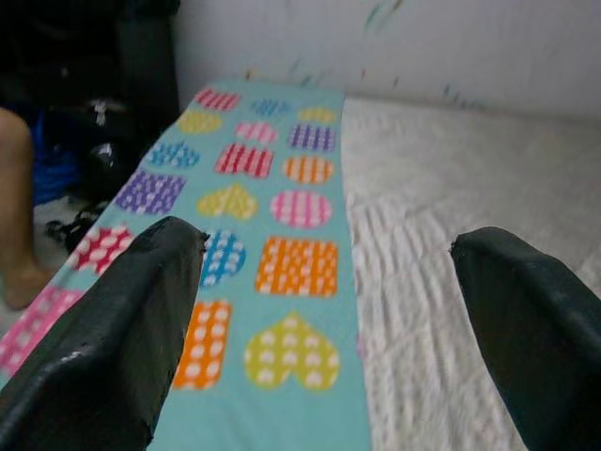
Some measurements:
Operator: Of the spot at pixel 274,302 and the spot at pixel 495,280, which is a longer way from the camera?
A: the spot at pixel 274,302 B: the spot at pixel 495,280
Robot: A
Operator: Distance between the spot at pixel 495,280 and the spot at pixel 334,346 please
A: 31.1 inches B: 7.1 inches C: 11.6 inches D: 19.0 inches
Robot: D
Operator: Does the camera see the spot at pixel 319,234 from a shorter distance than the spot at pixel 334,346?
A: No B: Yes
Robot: A
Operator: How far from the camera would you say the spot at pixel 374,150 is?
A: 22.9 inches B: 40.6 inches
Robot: B
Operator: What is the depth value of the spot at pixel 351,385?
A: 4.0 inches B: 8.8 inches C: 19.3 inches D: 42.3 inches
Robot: C
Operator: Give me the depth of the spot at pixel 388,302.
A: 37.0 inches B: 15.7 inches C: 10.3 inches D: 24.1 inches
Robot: D
